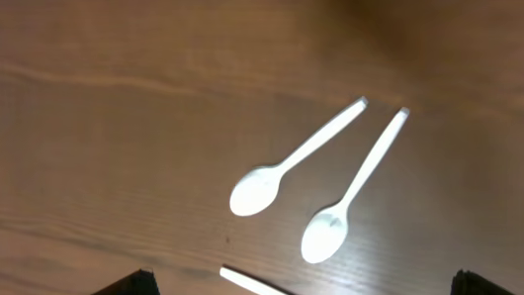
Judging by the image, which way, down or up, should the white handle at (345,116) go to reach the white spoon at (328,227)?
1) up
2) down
2
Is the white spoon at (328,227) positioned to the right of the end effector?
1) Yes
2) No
1
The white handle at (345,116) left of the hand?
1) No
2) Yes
1
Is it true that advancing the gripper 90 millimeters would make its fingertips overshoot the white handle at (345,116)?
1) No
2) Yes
1
